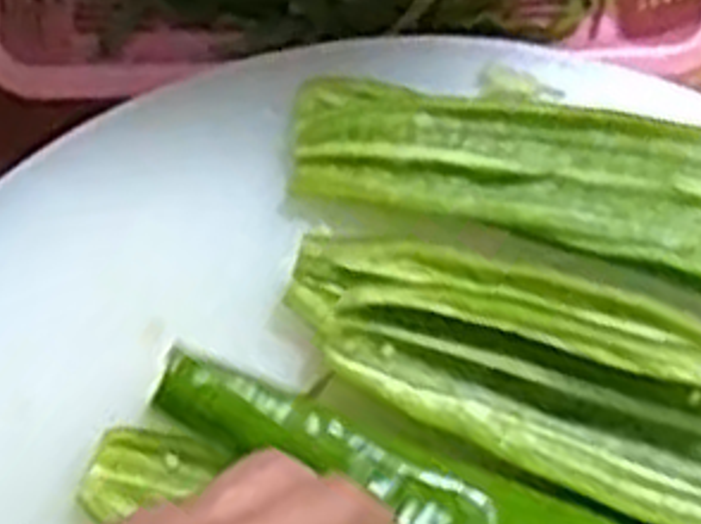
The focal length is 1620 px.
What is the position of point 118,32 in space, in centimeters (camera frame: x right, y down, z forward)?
(-8.7, -8.5, 61.1)

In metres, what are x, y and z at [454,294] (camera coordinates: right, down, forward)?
(0.030, 0.009, 0.469)

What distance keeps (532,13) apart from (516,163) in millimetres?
135

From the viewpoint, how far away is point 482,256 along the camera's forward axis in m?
0.483

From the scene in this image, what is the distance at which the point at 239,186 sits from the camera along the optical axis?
49.9cm

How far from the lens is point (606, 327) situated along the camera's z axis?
0.464 metres

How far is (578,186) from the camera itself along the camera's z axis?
0.490 m

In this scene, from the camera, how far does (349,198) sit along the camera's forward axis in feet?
1.601

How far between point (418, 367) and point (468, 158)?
0.067m

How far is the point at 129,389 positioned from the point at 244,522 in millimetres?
103

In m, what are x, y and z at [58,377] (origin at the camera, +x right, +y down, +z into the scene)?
(-0.089, 0.035, 0.489)

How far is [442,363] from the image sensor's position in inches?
18.50

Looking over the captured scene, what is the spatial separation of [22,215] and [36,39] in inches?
5.06

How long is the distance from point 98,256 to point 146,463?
0.067m

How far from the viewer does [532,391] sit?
467 millimetres

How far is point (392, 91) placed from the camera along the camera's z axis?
19.76 inches

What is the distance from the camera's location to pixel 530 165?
0.493 meters

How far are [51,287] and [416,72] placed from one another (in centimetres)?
13.1
